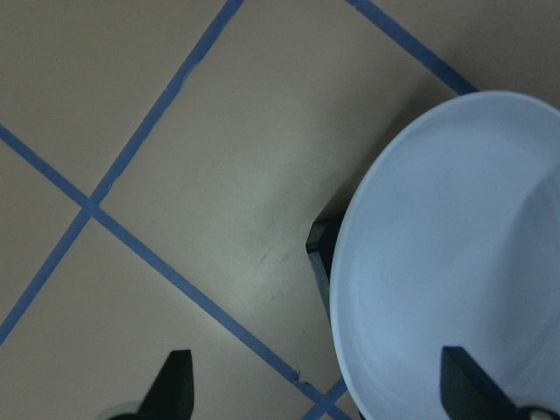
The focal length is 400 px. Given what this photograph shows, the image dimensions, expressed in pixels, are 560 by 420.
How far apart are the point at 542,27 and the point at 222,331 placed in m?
0.302

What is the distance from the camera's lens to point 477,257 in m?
0.249

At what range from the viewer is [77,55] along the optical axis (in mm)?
296

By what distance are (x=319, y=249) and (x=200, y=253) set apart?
11.6 cm

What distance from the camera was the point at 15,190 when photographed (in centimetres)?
31.8

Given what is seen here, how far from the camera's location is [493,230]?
0.807ft

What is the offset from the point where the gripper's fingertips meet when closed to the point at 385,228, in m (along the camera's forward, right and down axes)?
(0.065, 0.045, -0.048)

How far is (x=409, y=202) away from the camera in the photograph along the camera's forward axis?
22.7 centimetres

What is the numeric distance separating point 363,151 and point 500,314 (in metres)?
0.135

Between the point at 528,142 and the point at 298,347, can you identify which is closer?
the point at 528,142

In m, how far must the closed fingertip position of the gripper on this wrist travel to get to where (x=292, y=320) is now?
0.146

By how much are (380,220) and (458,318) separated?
0.293 ft

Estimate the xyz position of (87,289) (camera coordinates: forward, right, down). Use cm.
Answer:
(32.2, -15.6, 6.4)

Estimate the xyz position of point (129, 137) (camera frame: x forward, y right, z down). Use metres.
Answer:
(0.300, -0.115, -0.053)

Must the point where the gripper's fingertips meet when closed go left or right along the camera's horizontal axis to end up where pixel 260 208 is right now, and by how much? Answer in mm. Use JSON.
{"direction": "left", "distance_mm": 29}

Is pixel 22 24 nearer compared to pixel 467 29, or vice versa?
pixel 467 29

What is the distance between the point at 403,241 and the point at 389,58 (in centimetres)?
12.4

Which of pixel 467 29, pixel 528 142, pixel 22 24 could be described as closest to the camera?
pixel 528 142

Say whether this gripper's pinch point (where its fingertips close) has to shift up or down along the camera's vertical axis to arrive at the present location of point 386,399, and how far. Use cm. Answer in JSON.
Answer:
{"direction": "down", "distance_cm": 4.8}

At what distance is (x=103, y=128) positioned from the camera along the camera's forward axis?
0.301m

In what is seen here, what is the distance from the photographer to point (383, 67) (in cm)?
27.0

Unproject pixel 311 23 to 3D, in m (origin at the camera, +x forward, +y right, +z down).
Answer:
(0.272, 0.018, -0.125)

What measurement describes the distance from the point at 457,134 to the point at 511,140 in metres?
0.035

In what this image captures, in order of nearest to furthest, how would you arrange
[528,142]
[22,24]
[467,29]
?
[528,142], [467,29], [22,24]

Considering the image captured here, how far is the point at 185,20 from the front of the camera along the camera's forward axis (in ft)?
0.926

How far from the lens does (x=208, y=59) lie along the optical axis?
0.284 metres

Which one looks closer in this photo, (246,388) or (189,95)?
(189,95)
